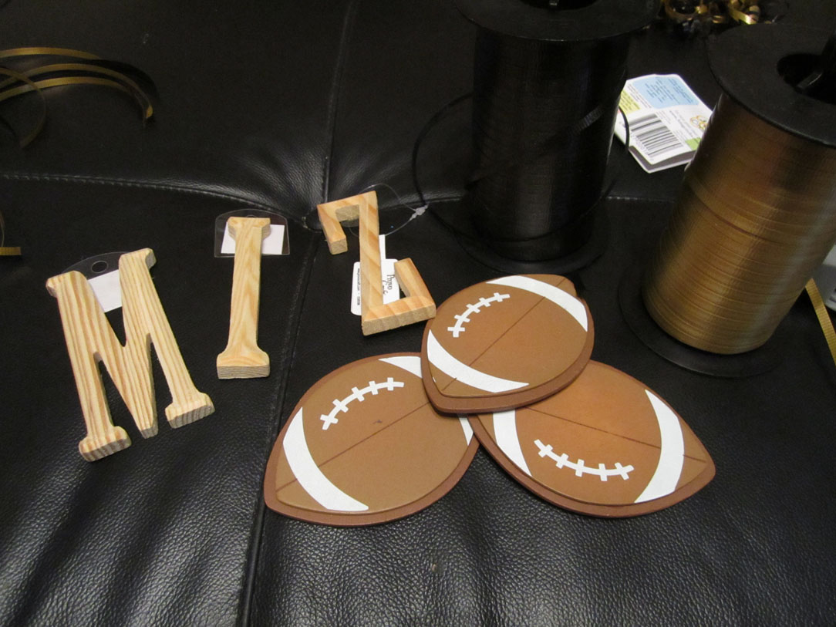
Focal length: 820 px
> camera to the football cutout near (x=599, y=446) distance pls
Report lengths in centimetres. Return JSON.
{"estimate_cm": 41.9}
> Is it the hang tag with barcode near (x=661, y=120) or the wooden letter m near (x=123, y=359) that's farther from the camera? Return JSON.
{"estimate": "hang tag with barcode"}
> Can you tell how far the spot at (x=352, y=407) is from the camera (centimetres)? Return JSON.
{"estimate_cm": 43.5}
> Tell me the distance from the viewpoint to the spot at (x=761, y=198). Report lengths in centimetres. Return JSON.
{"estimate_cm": 38.7}
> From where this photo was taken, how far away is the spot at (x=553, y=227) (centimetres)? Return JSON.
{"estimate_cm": 48.6}
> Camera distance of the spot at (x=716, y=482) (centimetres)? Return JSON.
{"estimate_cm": 41.6}
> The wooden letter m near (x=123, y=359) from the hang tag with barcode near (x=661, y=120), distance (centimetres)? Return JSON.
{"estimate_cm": 38.8}
